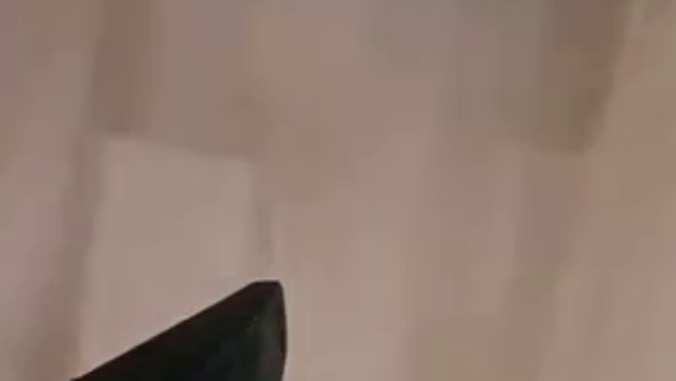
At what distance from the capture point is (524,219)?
0.705 feet

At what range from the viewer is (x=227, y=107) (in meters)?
0.216

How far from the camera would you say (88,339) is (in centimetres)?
23.1

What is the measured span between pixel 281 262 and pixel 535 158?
7.8 centimetres

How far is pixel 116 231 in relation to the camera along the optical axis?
224 millimetres

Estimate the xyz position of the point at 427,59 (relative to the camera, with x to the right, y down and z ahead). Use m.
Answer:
(0.025, -0.036, 0.209)

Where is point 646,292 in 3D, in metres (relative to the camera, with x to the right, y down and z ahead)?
(0.092, 0.031, 0.216)

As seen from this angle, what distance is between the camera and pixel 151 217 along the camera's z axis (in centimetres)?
22.3

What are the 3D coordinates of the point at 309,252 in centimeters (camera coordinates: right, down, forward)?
(-0.7, 1.8, 22.1)

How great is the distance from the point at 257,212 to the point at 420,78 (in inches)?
2.32

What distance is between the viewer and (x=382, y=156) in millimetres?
215

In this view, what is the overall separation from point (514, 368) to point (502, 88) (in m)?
0.084

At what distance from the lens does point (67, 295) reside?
0.750 feet

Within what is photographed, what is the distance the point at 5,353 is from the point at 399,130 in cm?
12.8

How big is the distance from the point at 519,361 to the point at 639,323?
0.038m

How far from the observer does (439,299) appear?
22.1cm

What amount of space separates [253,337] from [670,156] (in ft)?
0.518

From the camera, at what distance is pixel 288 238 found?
0.221 meters

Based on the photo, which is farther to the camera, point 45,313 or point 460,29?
point 45,313
